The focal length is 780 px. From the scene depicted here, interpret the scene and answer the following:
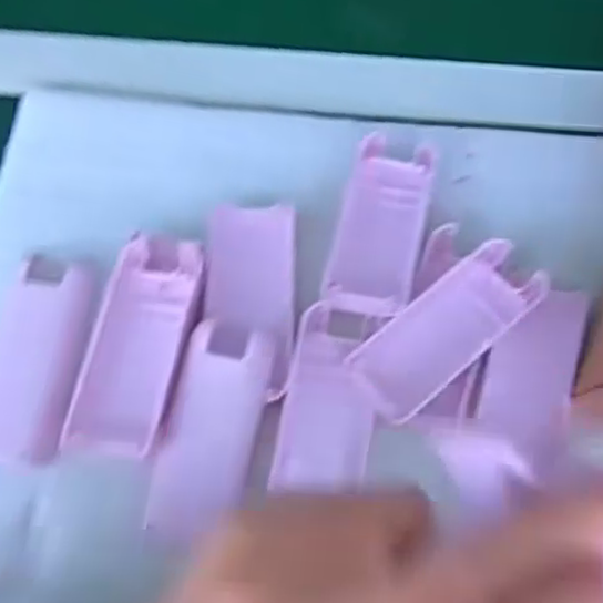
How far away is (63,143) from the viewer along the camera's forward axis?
1.512 ft

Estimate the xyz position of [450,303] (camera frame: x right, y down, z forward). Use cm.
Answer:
(7.6, 0.0, 38.5)

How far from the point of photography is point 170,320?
1.305 feet

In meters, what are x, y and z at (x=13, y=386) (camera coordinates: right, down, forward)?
(-0.137, 0.039, 0.418)

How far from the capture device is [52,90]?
0.469 m

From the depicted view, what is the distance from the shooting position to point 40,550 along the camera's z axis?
1.332ft

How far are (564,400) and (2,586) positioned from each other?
0.281m

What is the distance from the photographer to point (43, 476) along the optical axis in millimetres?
409

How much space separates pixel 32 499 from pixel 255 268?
15.1 cm

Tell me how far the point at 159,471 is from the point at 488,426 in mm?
158

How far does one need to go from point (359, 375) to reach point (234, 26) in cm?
64.9

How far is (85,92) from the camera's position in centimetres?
47.1

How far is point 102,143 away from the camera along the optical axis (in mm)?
459

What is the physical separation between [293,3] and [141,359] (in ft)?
2.132

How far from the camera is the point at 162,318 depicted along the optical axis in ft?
1.311

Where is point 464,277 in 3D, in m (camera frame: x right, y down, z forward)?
(0.084, -0.013, 0.387)

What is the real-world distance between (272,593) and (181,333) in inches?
8.77

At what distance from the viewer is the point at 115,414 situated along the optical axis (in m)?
0.394
